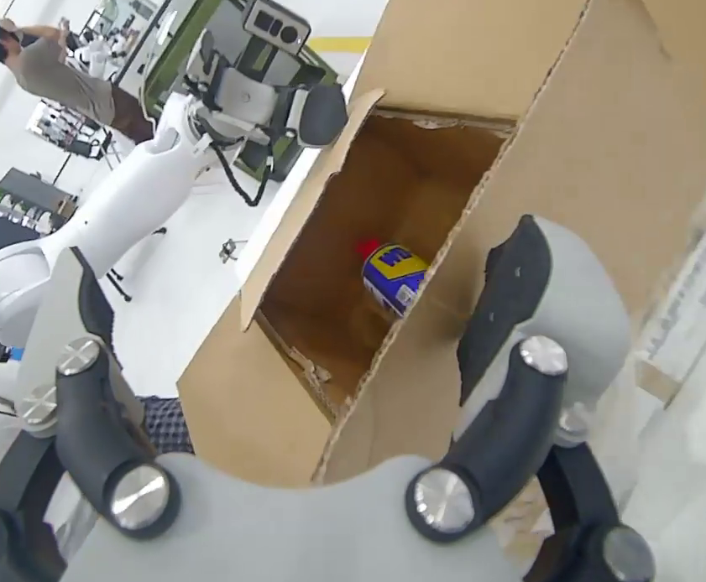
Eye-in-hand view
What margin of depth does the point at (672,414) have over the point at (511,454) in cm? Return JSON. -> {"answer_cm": 23.2}
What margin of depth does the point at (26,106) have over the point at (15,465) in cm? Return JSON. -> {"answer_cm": 414.9}
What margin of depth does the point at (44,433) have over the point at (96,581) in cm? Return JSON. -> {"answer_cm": 2.1}
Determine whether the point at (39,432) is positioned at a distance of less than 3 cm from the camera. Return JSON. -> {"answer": false}
